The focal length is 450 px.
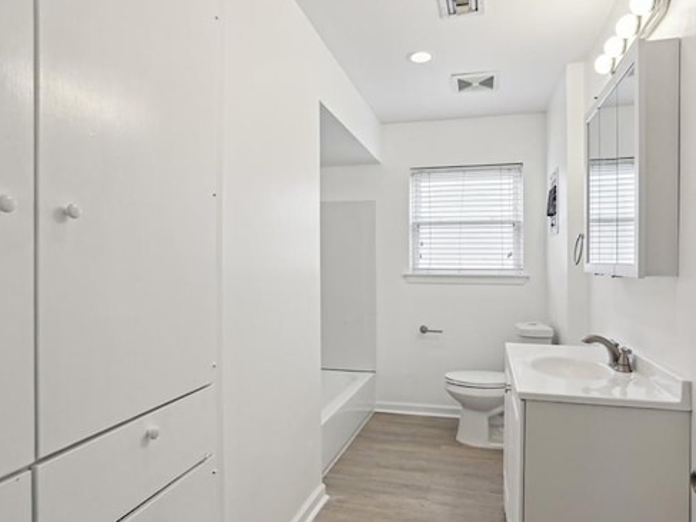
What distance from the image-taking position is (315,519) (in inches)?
86.1

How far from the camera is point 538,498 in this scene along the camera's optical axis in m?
1.41

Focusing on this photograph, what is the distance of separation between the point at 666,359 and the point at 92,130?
1813mm

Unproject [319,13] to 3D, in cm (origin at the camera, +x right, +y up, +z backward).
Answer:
(-13, 118, -220)

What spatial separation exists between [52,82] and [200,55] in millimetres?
549

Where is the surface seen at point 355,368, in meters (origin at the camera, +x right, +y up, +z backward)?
(0.07, -0.94, -3.91)

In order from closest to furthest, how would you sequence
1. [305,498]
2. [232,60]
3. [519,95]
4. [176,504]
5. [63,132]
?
[63,132], [176,504], [232,60], [305,498], [519,95]

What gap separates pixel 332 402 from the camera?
317 centimetres

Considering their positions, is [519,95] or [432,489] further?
[519,95]

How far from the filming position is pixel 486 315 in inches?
144

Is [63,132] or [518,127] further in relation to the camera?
[518,127]

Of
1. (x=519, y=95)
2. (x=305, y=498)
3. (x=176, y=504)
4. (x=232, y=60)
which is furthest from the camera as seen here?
(x=519, y=95)

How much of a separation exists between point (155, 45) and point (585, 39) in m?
2.27

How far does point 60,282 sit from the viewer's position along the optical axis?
851 millimetres

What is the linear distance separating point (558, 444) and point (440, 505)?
45.8 inches

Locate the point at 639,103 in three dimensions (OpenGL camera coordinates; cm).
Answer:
(98, 53, -150)

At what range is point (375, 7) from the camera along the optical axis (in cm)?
215

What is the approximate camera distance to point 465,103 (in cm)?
340

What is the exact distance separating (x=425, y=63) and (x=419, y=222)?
144cm

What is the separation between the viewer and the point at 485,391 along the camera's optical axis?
305 centimetres

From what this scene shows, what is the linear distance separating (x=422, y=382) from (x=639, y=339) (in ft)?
7.29

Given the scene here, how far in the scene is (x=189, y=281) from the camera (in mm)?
1253

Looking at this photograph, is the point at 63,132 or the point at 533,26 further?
the point at 533,26
